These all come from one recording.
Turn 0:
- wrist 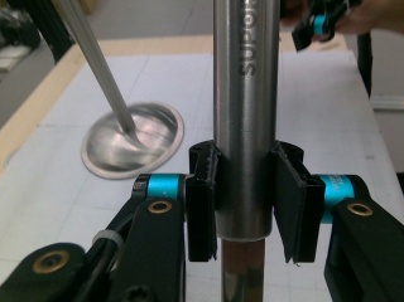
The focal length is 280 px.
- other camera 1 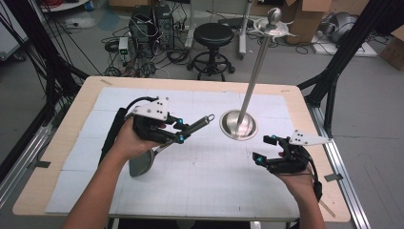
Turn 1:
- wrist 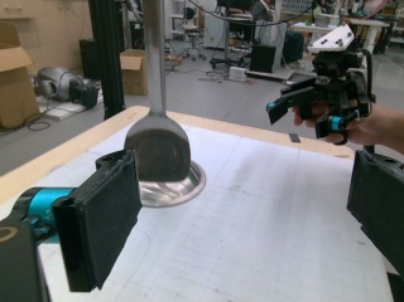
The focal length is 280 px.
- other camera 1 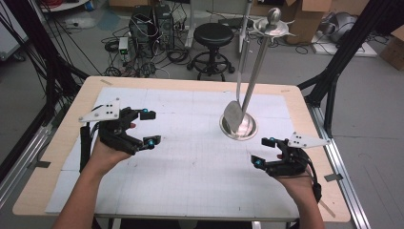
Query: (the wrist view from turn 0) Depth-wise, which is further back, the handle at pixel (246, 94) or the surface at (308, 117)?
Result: The surface at (308, 117)
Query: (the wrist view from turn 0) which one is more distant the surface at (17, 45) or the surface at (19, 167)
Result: The surface at (17, 45)
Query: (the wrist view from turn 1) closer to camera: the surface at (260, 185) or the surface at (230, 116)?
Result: The surface at (260, 185)
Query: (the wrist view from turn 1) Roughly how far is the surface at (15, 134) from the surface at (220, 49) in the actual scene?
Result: Approx. 138.8 inches
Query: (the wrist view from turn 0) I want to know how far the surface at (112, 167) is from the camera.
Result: Approx. 14.3 inches
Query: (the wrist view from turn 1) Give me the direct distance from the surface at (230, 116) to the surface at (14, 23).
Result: Approx. 76.8 inches
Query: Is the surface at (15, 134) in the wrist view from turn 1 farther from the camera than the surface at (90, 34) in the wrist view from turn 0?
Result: Yes
